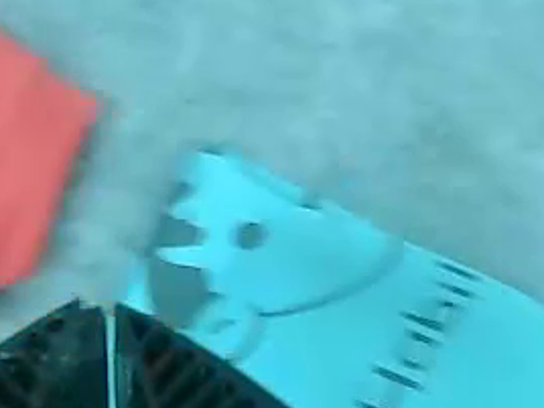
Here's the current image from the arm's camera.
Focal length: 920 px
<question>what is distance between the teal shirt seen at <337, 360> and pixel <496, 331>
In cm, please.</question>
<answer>approx 5.9 centimeters</answer>
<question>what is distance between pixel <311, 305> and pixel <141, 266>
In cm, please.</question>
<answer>approx 5.9 centimeters</answer>
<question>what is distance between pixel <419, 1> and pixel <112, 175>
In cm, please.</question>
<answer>approx 12.5 centimeters</answer>
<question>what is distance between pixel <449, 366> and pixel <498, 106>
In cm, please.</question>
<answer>approx 9.6 centimeters</answer>
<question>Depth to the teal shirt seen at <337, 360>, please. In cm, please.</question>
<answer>30.9 centimeters from the camera.</answer>
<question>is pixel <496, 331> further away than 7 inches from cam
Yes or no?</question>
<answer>yes</answer>
